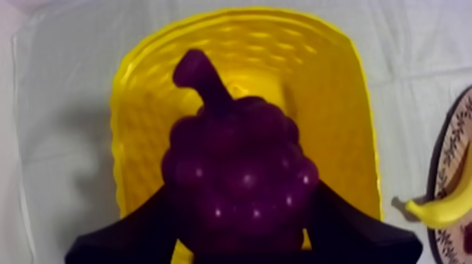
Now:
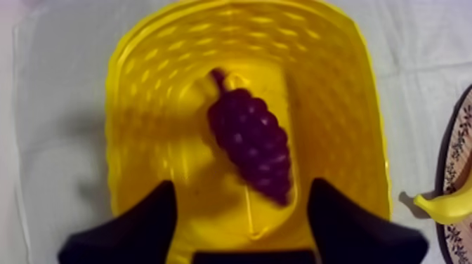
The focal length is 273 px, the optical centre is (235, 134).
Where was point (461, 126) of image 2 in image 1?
[453, 132]
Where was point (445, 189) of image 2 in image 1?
[436, 194]
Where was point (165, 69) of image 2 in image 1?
[166, 82]
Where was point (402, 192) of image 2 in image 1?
[395, 197]
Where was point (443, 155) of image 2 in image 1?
[435, 162]
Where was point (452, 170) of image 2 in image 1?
[444, 175]
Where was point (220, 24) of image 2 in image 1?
[219, 39]
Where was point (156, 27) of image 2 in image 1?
[158, 45]
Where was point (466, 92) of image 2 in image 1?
[459, 98]
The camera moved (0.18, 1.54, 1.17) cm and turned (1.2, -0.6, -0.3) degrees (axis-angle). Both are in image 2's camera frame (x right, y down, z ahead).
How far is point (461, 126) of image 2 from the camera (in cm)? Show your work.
Same point in image 1: (453, 132)
Lens distortion: too large to triangulate
Depth by eye ~ 26.3 cm
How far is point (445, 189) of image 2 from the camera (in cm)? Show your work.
Same point in image 1: (436, 194)
Lens distortion: too large to triangulate
Depth by eye ~ 25.7 cm
